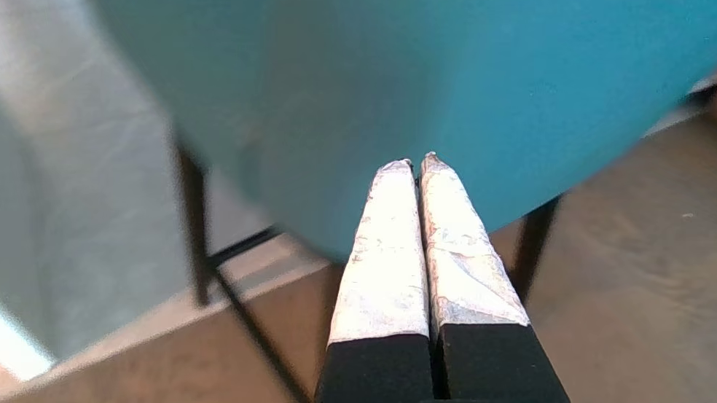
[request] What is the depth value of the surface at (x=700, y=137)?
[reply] About 1340 millimeters
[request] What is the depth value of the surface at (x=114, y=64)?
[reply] About 1358 millimeters
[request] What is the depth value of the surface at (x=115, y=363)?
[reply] About 792 millimeters
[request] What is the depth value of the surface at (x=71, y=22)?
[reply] About 1496 millimeters
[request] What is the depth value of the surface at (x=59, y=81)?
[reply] About 1293 millimeters
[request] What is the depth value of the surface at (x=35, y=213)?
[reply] About 989 millimeters
